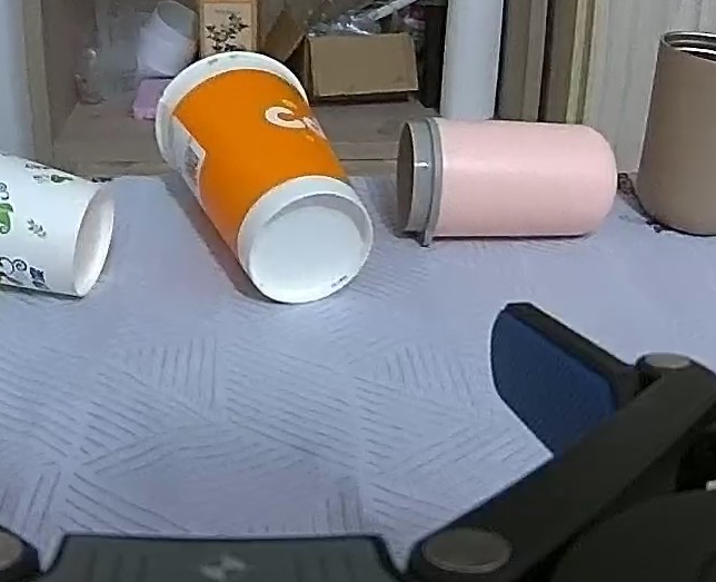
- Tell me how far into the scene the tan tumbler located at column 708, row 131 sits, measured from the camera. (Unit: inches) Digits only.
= 17.0
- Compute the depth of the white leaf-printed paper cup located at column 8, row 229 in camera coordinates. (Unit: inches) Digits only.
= 13.3
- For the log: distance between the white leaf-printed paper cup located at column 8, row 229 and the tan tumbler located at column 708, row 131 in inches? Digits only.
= 14.4
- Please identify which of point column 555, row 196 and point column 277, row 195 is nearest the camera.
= point column 277, row 195
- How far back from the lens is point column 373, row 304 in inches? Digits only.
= 15.3
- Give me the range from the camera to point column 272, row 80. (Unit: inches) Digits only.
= 17.0
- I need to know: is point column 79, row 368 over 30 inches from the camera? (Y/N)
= N
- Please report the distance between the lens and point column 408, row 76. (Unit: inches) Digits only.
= 34.5
